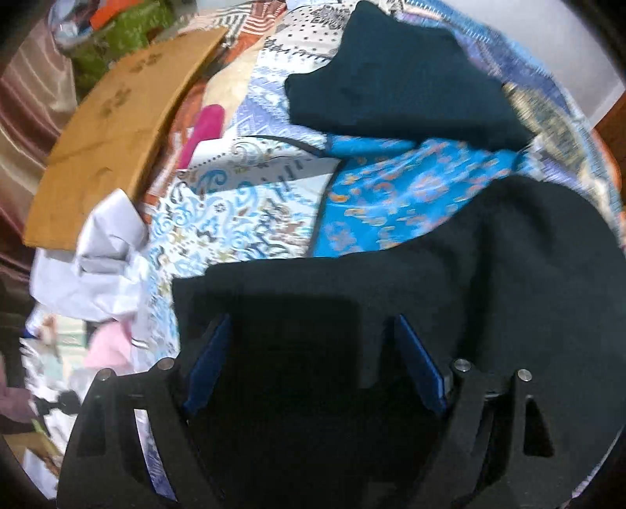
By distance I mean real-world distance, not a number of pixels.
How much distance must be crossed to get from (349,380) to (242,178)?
0.148 metres

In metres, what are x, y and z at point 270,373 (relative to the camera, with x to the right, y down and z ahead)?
(-0.021, 0.059, 0.105)

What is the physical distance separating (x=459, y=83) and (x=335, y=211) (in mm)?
214

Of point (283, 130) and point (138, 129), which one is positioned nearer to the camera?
point (283, 130)

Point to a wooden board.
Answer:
[110, 129]

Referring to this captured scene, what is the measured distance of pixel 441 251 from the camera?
12.3cm

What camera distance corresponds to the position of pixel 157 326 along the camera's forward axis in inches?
5.19

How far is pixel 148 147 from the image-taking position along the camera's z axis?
0.219 m

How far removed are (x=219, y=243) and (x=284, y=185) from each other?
2.71 inches

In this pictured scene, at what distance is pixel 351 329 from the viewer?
112mm

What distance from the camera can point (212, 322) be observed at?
0.321 feet

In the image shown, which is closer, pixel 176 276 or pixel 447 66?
pixel 176 276

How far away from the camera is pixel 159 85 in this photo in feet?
0.826

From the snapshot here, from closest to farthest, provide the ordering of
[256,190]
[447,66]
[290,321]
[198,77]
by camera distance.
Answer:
[290,321] < [256,190] < [447,66] < [198,77]

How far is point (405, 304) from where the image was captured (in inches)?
4.56

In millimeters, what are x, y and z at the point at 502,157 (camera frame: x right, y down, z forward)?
(187, -94, 170)

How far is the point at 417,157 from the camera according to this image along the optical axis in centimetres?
18.8

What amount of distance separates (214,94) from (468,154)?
0.863 feet
